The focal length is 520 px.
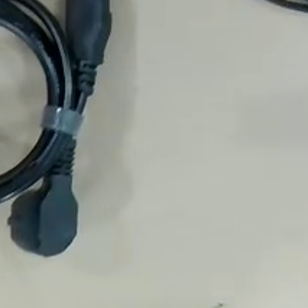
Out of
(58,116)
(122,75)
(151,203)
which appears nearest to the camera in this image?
(58,116)

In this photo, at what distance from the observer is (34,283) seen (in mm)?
324

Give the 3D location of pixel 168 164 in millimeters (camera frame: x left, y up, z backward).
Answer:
(-9, -6, -305)

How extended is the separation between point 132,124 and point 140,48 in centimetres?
4.4

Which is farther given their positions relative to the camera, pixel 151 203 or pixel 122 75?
pixel 151 203

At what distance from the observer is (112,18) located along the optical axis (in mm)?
265

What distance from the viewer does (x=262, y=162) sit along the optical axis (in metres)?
0.308

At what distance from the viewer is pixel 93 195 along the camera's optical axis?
309 millimetres

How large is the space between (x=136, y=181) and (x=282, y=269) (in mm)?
113

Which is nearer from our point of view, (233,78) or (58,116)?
(58,116)

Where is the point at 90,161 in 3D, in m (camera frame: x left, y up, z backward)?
(0.037, -0.004, -0.302)

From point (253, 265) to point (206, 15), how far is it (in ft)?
0.510

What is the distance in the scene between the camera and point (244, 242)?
322 mm

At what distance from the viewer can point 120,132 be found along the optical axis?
29.9 centimetres

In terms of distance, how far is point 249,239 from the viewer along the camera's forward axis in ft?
1.053

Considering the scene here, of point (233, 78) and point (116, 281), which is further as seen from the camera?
point (116, 281)

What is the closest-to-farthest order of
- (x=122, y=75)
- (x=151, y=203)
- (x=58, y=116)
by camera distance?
(x=58, y=116)
(x=122, y=75)
(x=151, y=203)

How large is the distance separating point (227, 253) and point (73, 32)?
16.3 cm

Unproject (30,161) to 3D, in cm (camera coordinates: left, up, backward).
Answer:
(6.1, -0.3, -25.5)

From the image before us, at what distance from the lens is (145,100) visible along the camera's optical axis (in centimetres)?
29.4

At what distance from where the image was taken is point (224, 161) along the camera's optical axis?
0.306m

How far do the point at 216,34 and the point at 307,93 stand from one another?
63mm
